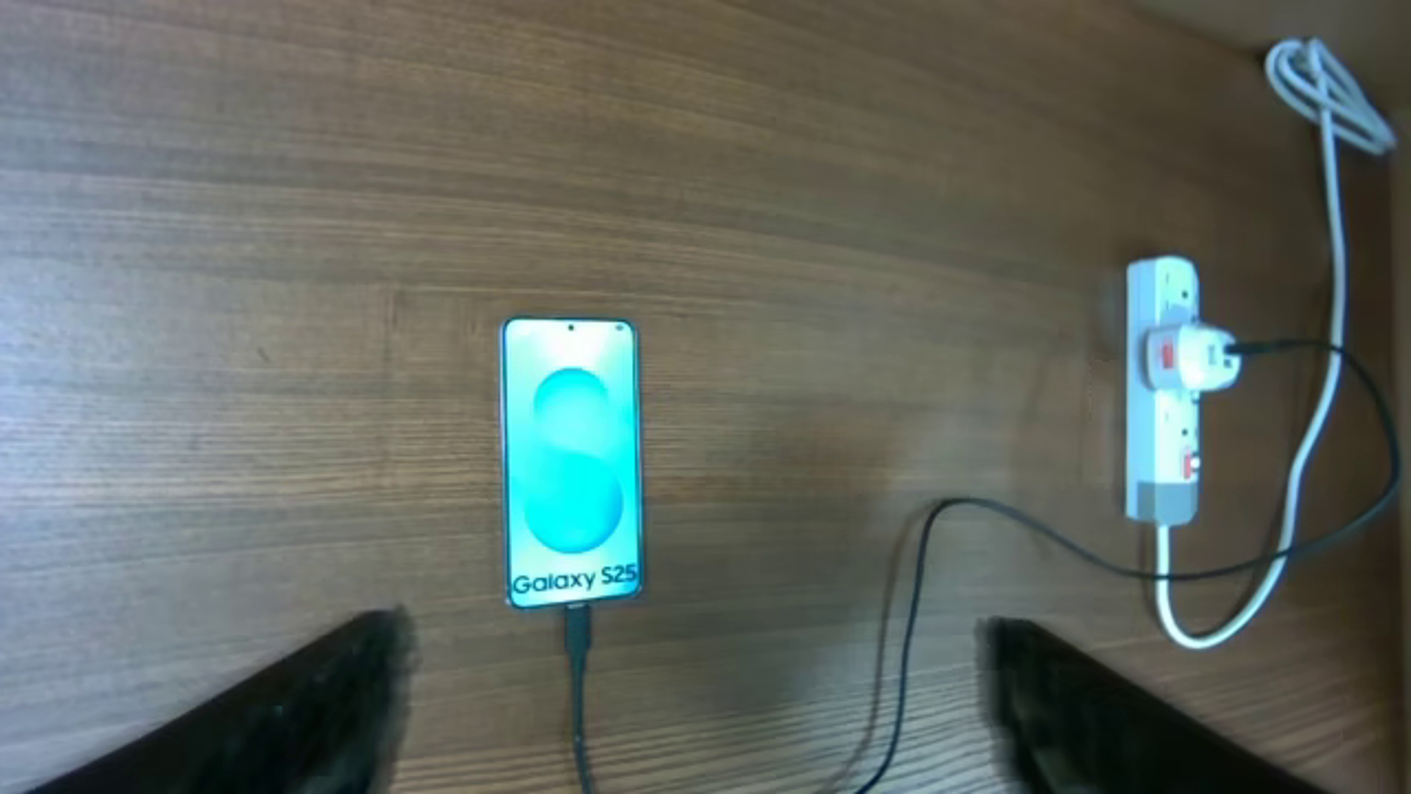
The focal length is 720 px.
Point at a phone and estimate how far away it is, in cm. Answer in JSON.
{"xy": [569, 417], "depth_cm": 36.8}
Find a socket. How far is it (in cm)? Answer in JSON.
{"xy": [1162, 283], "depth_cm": 54.7}
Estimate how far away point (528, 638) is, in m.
0.36
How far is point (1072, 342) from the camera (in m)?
0.54
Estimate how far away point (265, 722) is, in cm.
6.8
